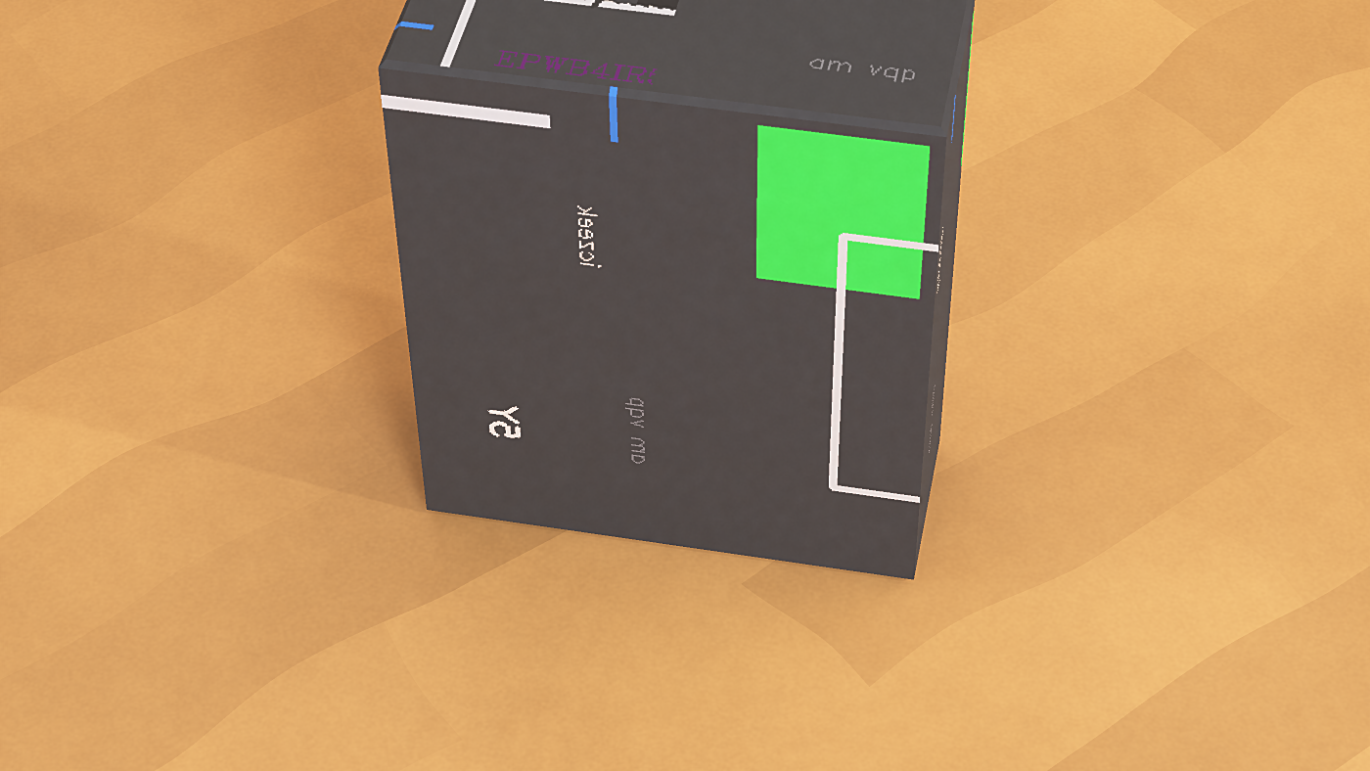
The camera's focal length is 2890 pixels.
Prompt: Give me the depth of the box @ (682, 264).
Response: Seen from the camera, the box @ (682, 264) lies at a depth of 14.0 inches.

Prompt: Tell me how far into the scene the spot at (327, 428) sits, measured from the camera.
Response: The distance between the lens and the spot at (327, 428) is 16.2 inches.

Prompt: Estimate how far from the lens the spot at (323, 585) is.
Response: The distance from the camera to the spot at (323, 585) is 15.4 inches.

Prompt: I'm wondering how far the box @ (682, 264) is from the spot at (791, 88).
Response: The estimated distance from the box @ (682, 264) to the spot at (791, 88) is 1.2 inches.

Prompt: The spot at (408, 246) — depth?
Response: From the lens, the spot at (408, 246) is about 14.3 inches away.

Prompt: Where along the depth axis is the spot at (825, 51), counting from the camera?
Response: In this image, the depth of the spot at (825, 51) is roughly 13.5 inches.

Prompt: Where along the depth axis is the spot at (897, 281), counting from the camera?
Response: The z-distance from the camera to the spot at (897, 281) is 13.8 inches.

